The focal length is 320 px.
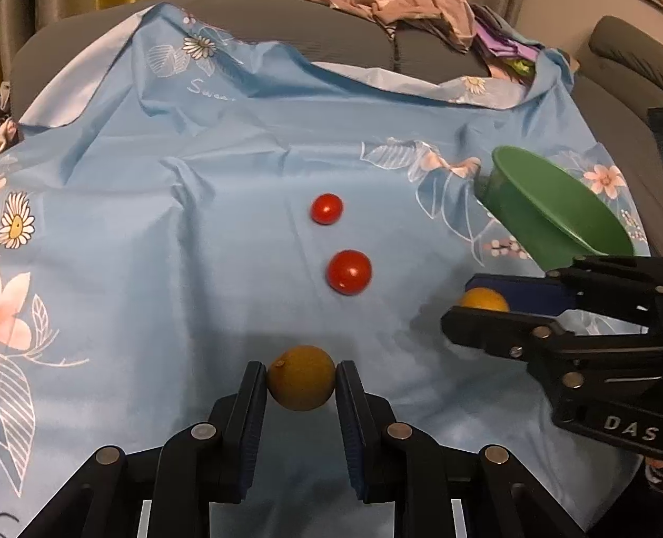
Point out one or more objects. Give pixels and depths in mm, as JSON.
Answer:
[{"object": "blue floral cloth", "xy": [146, 253], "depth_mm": 192}, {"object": "small yellow-brown round fruit", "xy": [300, 383], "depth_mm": 104}, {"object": "grey sofa", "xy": [357, 39], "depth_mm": 524}]

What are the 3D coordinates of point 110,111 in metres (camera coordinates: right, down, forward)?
(-0.308, -0.234, 0.345)

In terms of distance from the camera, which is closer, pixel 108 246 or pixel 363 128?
pixel 108 246

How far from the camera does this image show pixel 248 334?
18.6 cm

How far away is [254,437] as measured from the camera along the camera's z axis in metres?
0.083

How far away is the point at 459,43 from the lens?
558mm

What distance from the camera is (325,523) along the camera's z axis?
112 mm

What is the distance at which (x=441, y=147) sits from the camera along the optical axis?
0.447m

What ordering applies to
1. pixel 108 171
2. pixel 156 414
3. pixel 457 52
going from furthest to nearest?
pixel 457 52, pixel 108 171, pixel 156 414

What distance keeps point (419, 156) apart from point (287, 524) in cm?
37.0

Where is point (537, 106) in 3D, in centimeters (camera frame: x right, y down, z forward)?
(51.9, -40.8, 61.5)

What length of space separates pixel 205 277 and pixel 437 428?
0.572ft

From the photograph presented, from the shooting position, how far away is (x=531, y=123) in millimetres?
628

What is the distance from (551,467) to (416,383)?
0.387 feet

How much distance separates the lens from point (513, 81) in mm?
637

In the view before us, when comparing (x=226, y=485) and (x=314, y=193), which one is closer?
(x=226, y=485)

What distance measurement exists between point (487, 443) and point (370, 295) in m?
0.129

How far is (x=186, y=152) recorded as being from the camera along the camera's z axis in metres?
0.278
